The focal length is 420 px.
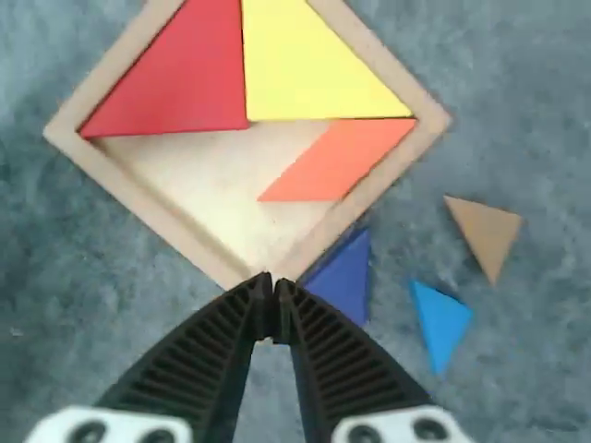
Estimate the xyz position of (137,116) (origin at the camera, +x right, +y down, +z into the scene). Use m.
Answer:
(-0.067, -0.042, 0.167)

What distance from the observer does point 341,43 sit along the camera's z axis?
0.165 metres

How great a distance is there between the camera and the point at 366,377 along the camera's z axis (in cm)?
8.6

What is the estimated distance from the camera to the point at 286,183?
0.585 ft

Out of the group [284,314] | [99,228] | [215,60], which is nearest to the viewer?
[284,314]

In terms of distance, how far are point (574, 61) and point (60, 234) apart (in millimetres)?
237

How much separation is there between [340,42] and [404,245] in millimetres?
92

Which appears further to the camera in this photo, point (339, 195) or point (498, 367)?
point (498, 367)

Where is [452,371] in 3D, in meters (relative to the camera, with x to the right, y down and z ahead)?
(0.072, 0.073, 0.204)

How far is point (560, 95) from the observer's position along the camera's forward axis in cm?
18.1

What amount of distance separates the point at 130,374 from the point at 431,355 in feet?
0.480

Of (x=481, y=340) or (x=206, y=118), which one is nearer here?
(x=206, y=118)

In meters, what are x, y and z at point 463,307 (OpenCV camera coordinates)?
(0.071, 0.039, 0.188)

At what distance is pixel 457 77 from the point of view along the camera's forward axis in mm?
179

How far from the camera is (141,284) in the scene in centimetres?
19.1

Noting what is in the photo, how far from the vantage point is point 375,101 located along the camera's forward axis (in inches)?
6.70

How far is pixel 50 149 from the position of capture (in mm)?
179

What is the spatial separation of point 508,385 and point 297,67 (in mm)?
180

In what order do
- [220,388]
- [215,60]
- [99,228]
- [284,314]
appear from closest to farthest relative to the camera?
[220,388] → [284,314] → [215,60] → [99,228]

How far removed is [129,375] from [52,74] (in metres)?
0.146

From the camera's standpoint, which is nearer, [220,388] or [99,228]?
[220,388]

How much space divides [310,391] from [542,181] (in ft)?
0.514

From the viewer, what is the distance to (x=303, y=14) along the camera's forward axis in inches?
6.39
